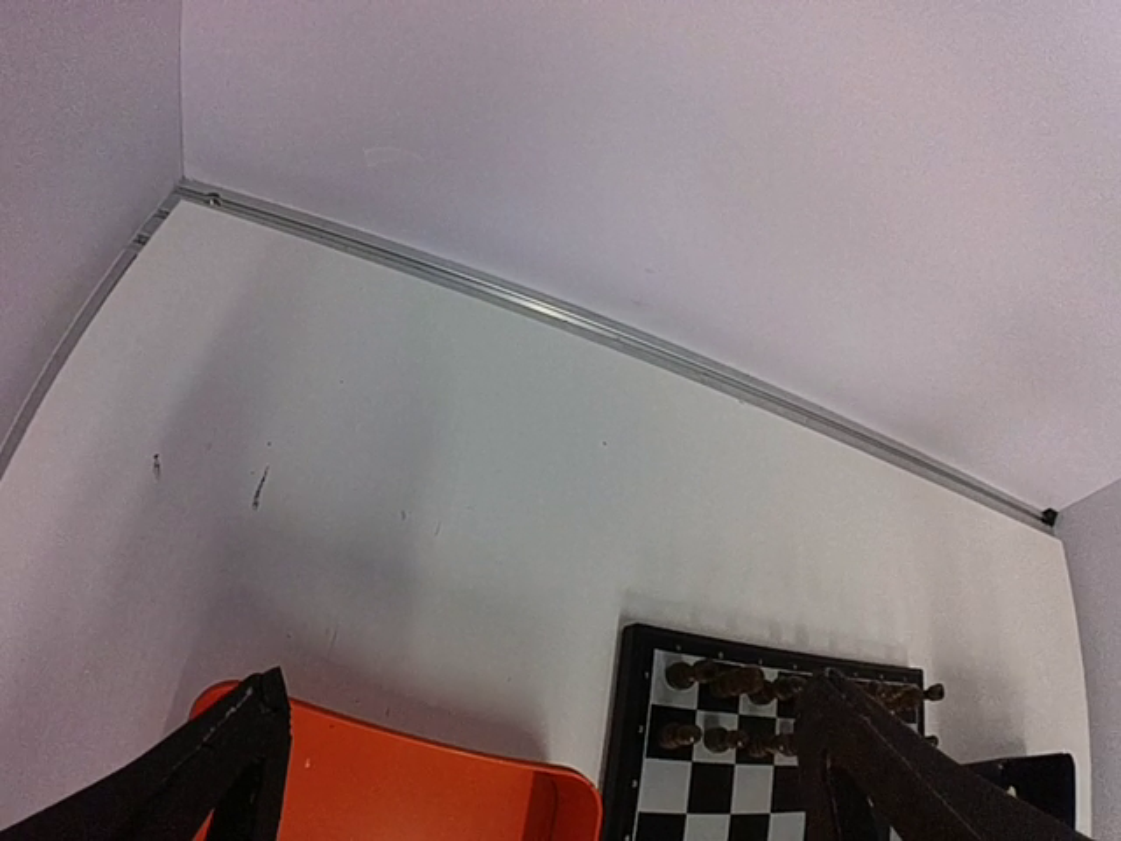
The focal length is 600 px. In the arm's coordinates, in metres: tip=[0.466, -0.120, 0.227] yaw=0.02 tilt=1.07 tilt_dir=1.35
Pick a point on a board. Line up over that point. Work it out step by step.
Board: pixel (690, 792)
Going straight down, the gripper lands at: (387, 734)
Gap right in the image ≈ 0.177 m
Gap up in the image ≈ -0.032 m
Image right, in the arm's axes = (cos(yaw), sin(yaw)) = (cos(0.02), sin(0.02)) = (1.000, 0.020)
Image up, in the arm's axes = (-sin(yaw), cos(yaw)) = (-0.020, 1.000)
Move = gap right × image right + gap up × image up = 0.177 × (1.000, 0.020) + (-0.032) × (-0.020, 1.000) = (0.178, -0.028) m
Goal = tip + move = (0.466, -0.120) + (0.178, -0.028) = (0.644, -0.148) m
Distance to move = √(0.178² + (-0.028)²) = 0.180 m
Already lined up (within 0.02 m)? 0.180 ≥ 0.02, so no
